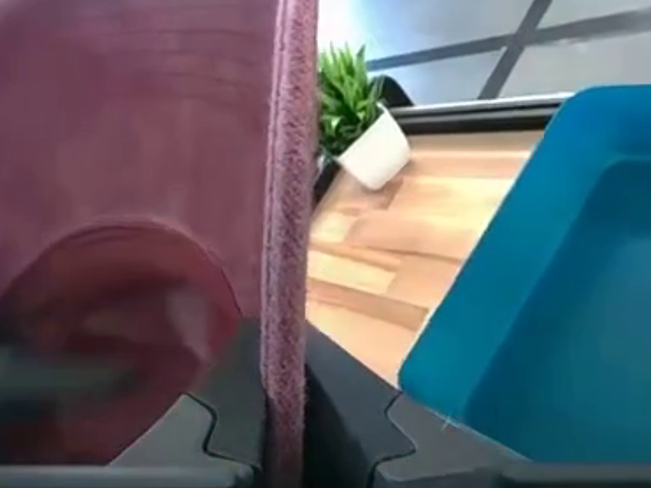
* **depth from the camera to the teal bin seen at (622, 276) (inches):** 16.3
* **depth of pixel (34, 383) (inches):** 5.7
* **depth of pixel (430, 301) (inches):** 19.2
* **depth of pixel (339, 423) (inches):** 2.8
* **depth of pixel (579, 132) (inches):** 17.4
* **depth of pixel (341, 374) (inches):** 3.2
